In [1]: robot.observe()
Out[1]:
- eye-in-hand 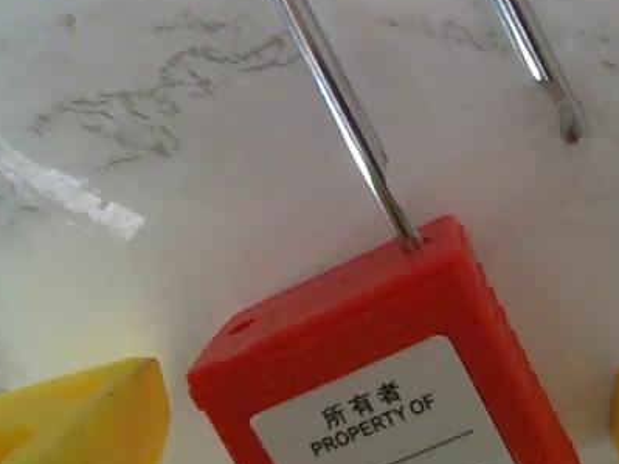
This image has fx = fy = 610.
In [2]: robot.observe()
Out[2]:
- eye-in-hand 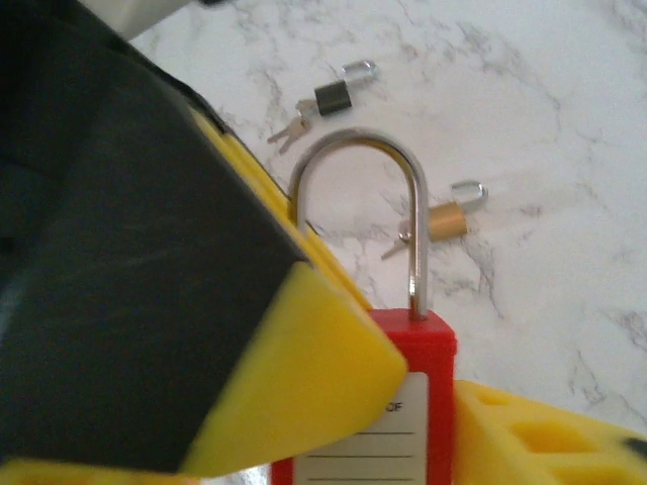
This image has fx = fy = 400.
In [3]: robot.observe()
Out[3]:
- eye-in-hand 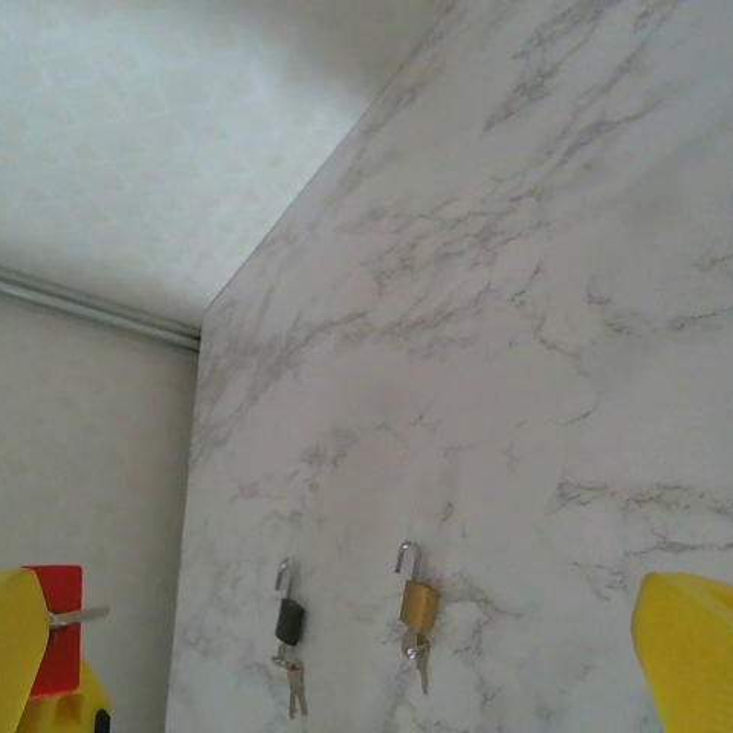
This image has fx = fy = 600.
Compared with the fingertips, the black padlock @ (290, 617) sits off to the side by 3.8 cm left.
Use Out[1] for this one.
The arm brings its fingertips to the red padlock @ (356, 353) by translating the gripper 0.4 cm left, 1.9 cm up and 1.3 cm back.
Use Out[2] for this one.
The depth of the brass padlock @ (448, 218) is 26.5 cm.
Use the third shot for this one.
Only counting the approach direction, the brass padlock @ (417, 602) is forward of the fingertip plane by 19.8 cm.
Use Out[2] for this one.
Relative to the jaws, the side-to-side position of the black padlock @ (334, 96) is 0.5 cm right.
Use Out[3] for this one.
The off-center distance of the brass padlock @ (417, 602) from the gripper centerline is 4.6 cm right.
